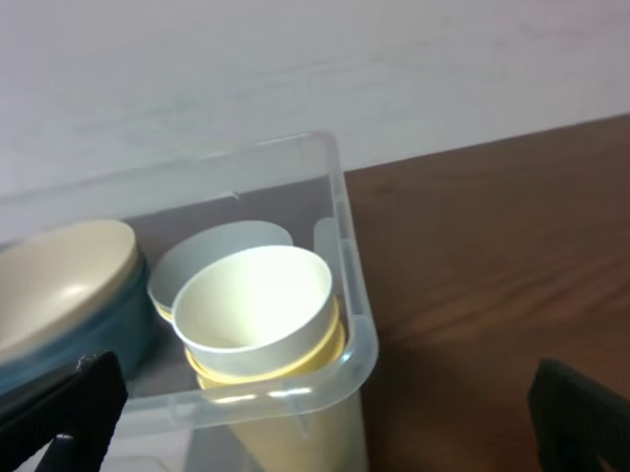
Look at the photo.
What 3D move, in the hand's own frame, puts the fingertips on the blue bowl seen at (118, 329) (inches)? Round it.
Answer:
6 in left / 5 in down / 7 in forward
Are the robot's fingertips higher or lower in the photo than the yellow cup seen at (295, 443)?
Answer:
higher
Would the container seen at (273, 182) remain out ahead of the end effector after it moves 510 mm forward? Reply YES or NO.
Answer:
NO
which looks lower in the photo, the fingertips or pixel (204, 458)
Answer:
pixel (204, 458)
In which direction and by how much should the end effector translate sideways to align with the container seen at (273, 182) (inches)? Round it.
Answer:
2 in left
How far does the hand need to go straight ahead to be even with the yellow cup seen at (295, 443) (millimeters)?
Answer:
approximately 57 mm
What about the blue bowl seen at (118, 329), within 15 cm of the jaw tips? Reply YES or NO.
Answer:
NO
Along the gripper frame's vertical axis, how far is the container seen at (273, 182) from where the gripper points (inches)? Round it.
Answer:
2 in down
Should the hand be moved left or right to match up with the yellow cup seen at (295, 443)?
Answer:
left
